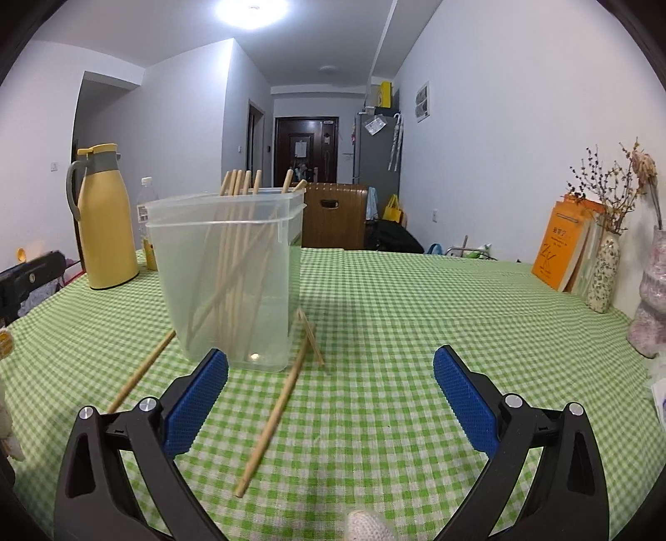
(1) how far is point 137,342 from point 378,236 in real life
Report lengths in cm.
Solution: around 176.4 centimetres
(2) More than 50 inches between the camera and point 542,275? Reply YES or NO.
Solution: NO
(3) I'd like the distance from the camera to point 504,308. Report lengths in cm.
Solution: around 39.5 centimetres
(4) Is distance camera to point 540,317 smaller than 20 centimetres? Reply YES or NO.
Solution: NO
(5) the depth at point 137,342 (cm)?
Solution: around 26.6 centimetres
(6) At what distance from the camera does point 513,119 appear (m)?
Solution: around 0.749 metres
